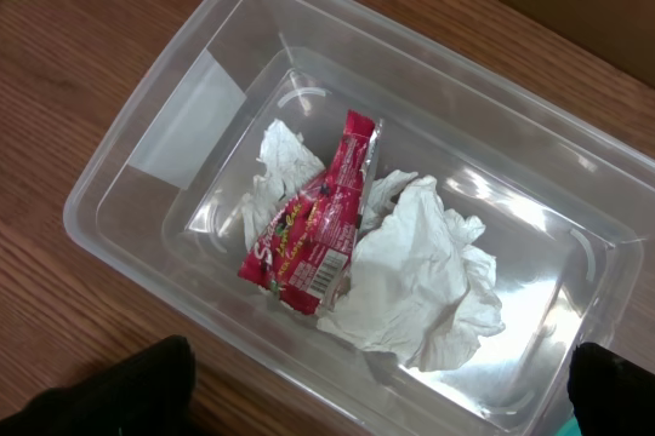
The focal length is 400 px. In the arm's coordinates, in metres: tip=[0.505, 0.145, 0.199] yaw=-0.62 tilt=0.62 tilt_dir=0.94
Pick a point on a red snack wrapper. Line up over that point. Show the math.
Red snack wrapper: pixel (297, 260)
Spot straight below the gripper: (378, 312)
Gap right in the picture ≈ -0.054 m
Gap up in the picture ≈ 0.033 m
Picture right, in the arm's axes = (cos(yaw), sin(yaw)) = (cos(-0.62), sin(-0.62)) = (0.814, -0.581)
Picture up, in the arm's axes = (-sin(yaw), cos(yaw)) = (0.581, 0.814)
Move = gap right × picture right + gap up × picture up = -0.054 × (0.814, -0.581) + 0.033 × (0.581, 0.814) = (-0.025, 0.058) m
Goal = tip + move = (0.505, 0.145) + (-0.025, 0.058) = (0.480, 0.203) m
Length of the move = √((-0.025)² + 0.058²) = 0.063 m
Lined up to begin with (within 0.02 m)? 0.063 ≥ 0.02, so no
